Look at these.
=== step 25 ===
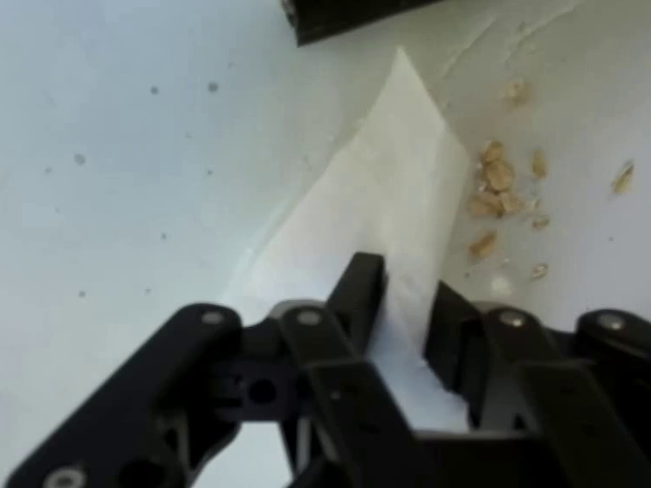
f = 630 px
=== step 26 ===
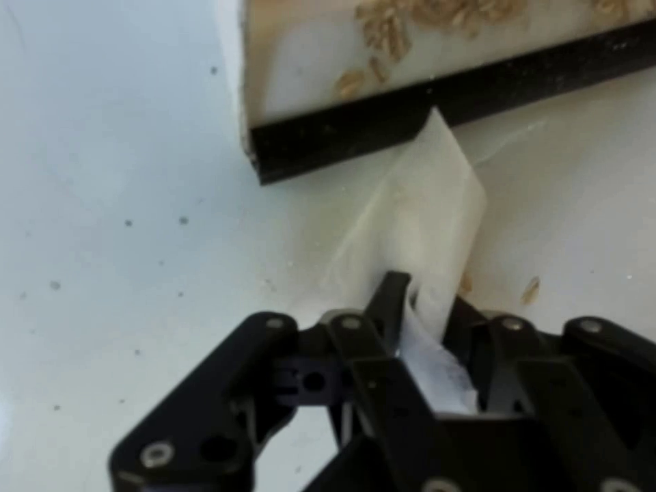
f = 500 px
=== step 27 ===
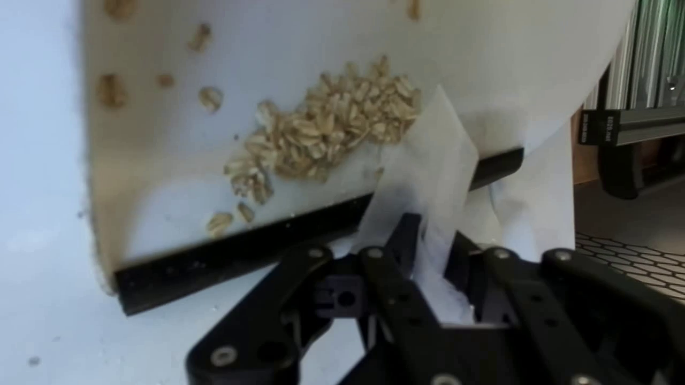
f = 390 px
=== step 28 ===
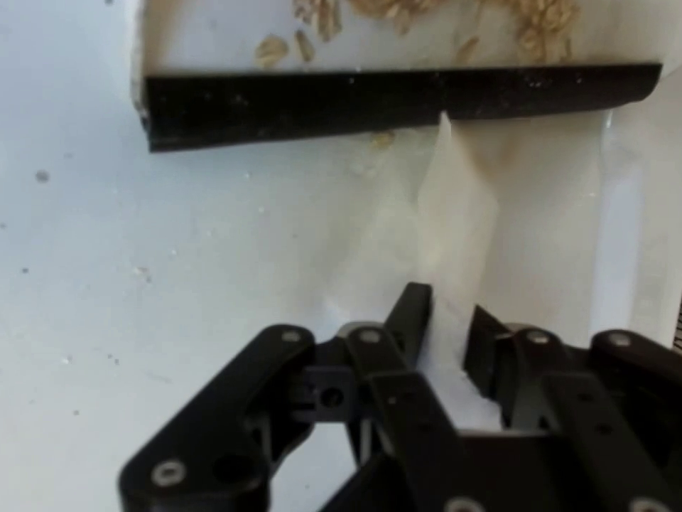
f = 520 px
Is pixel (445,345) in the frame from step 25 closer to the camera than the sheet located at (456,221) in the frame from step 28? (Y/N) Y.
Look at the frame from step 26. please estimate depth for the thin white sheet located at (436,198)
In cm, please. 15.7 cm.
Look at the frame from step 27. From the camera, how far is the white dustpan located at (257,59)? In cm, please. 12.4 cm.
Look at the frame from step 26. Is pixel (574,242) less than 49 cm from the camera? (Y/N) Y.
